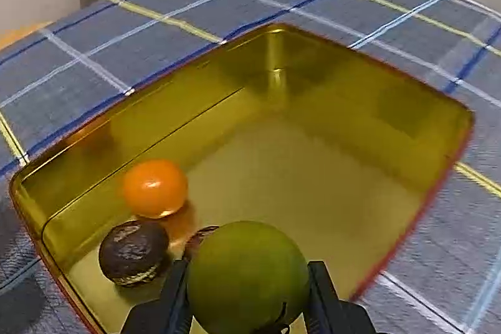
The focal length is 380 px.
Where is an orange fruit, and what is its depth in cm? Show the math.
Position in the image: (154, 187)
Edge pixels: (124, 199), (186, 178)
Size in the image = √((186 − 124)² + (199 − 178)²) = 65 px
Real size ≈ 3.8 cm
Depth = focal length × real size ÷ size in the image = 380 × 3.8 ÷ 65 = 22.2 cm
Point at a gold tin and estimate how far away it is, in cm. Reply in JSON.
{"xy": [374, 75], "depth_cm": 25.7}
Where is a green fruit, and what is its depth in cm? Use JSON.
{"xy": [247, 289], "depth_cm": 9.4}
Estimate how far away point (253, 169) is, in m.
0.253
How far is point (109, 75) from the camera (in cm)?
34.6
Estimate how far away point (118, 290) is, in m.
0.198
